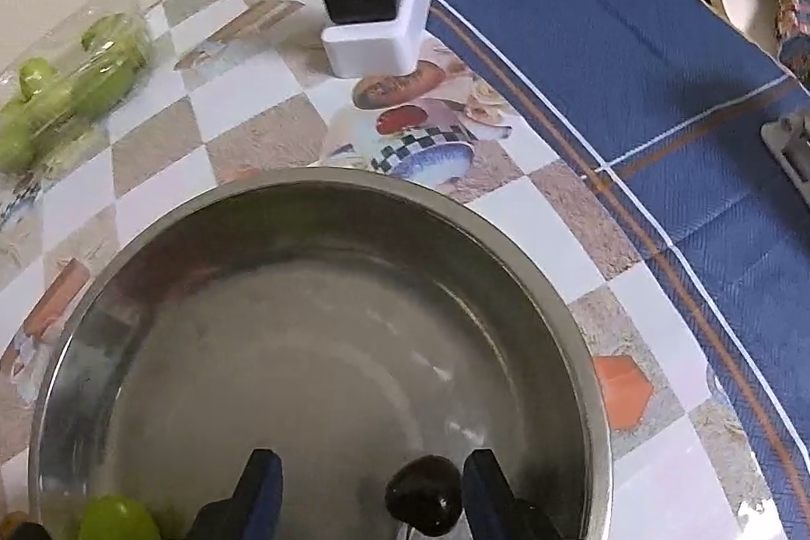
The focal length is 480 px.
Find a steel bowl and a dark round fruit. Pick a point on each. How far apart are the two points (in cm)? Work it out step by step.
Steel bowl: pixel (347, 322), depth ≈ 19.3 cm
Dark round fruit: pixel (424, 494), depth ≈ 14.8 cm
Difference in the image plane ≈ 6.3 cm
Depth difference = 19.3 - 14.8 = 4.5 cm
Straight-line distance = √(difference in the image plane² + depth difference²) = √(6.3² + 4.5²) = 7.7 cm
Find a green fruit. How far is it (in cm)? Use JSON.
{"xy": [10, 151], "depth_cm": 27.1}
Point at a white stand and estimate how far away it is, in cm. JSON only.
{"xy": [360, 49], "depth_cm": 22.2}
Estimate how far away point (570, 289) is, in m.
0.176
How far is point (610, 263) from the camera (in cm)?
17.5
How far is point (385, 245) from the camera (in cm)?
18.6
